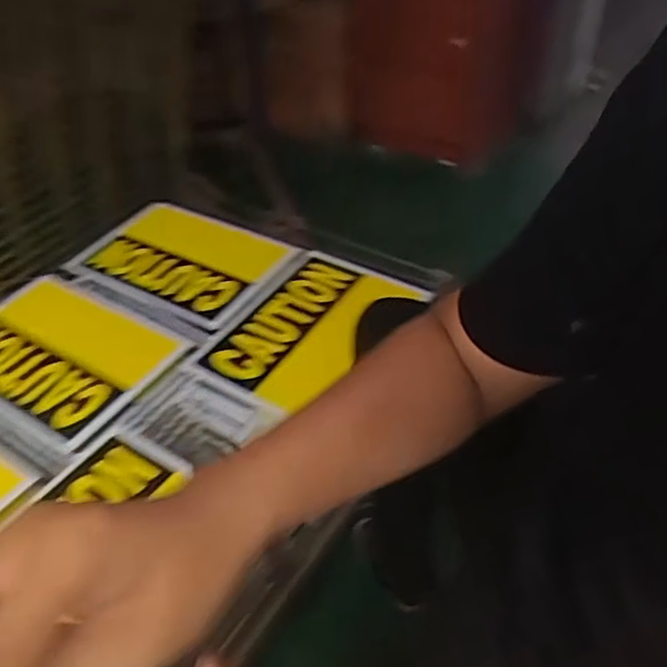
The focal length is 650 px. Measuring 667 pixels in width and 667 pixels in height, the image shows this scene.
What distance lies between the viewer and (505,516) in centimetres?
49.8

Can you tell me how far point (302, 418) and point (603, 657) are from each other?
289mm

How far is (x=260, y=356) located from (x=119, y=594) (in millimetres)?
802

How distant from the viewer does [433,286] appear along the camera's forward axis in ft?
3.732

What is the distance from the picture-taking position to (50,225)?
1.161 meters

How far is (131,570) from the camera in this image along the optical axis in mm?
226

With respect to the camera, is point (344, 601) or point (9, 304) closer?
point (344, 601)

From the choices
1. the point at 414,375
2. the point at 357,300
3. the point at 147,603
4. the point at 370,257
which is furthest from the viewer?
the point at 370,257

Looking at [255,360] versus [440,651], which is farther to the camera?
[255,360]

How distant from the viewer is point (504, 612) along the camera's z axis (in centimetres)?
48.0

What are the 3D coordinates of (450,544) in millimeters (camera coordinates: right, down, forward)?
(88, 160, 494)

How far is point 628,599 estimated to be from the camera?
46.9 centimetres

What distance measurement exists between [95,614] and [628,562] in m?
0.400

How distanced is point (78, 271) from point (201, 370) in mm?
348

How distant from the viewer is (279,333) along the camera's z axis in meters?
1.065

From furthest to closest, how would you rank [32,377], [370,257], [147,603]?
[370,257], [32,377], [147,603]

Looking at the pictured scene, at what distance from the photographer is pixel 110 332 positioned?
1146mm

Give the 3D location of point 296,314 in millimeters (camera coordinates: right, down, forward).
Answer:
(-63, -32, 1094)

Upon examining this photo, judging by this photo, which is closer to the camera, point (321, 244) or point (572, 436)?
point (572, 436)

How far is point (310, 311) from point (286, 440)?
76.5 centimetres

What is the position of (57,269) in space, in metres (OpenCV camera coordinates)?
(-0.497, -0.115, 1.174)

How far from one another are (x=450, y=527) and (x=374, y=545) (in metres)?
0.059

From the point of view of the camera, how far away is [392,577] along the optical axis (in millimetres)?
488
